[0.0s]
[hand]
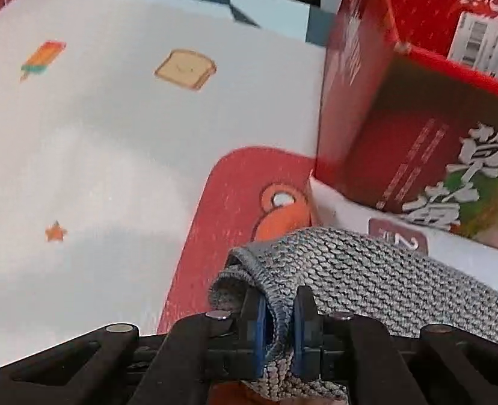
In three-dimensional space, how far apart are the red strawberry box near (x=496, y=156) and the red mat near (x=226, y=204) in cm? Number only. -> 15.2
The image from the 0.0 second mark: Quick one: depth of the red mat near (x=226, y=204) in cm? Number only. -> 26.4
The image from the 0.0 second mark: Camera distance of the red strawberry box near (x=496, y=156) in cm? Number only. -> 18.8
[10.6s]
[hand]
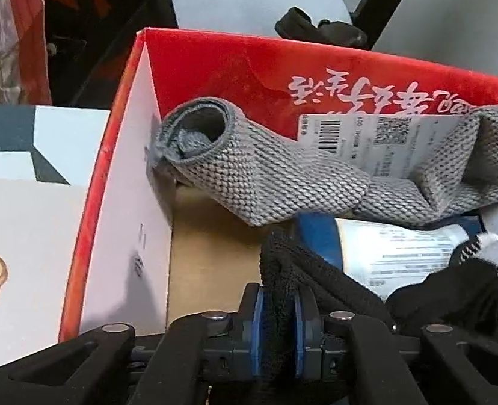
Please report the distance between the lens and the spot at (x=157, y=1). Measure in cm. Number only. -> 72.4
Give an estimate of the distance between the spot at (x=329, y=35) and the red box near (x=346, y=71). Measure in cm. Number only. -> 42.9
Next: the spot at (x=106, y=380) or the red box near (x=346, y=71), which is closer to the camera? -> spot at (x=106, y=380)
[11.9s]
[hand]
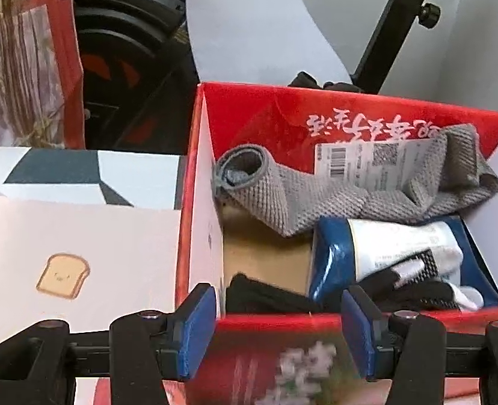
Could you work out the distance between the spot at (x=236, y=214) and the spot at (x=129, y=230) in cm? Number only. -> 10.1
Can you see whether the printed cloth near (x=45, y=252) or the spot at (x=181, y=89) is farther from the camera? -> spot at (x=181, y=89)
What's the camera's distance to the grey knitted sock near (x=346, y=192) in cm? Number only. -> 38.3
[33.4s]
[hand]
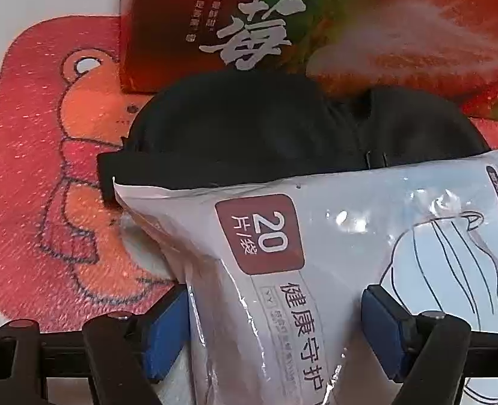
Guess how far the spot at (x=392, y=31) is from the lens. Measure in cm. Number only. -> 20.5
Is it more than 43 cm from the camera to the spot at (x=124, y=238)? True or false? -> False.
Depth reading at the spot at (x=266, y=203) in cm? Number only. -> 15.7
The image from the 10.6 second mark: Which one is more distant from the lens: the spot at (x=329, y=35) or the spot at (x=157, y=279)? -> spot at (x=329, y=35)
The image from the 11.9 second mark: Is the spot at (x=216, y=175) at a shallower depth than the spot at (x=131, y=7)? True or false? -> True.
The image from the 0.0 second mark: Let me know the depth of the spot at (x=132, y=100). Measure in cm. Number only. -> 30.4
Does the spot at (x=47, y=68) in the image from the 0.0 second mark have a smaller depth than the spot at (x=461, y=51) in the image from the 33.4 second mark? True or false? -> False.
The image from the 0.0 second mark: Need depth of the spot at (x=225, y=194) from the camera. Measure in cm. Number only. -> 26.8
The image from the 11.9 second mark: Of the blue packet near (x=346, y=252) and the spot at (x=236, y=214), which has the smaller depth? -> blue packet near (x=346, y=252)
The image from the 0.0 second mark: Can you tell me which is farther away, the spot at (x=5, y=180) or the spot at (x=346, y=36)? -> spot at (x=346, y=36)
